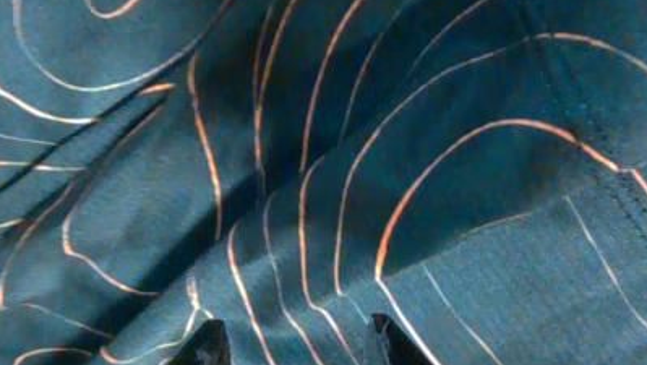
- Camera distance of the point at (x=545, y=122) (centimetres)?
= 8.7
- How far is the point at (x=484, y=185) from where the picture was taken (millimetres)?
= 94
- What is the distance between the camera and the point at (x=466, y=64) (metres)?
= 0.094
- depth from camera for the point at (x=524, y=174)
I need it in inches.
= 3.5
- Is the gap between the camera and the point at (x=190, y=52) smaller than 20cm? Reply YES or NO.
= YES
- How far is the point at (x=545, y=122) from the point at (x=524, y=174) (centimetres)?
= 0.9
